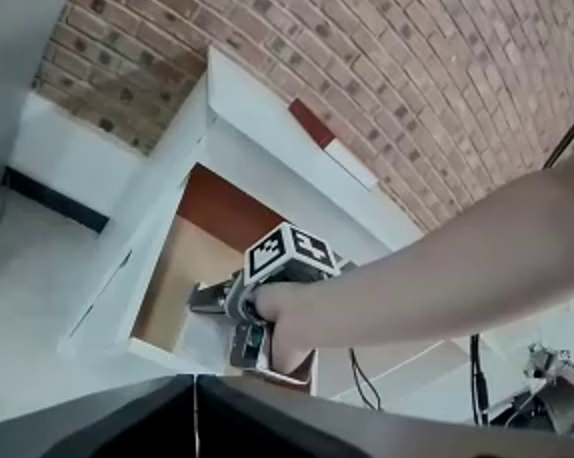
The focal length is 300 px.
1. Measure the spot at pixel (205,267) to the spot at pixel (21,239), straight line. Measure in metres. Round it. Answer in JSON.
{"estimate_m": 0.67}
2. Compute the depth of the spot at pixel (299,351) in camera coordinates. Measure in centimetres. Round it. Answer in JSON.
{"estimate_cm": 29}
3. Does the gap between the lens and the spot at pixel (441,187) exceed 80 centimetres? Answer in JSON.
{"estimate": true}
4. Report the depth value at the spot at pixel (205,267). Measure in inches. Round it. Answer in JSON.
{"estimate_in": 20}
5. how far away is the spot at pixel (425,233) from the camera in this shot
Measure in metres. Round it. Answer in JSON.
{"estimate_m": 1.45}
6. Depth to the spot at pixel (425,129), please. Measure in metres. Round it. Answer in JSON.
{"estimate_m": 1.10}
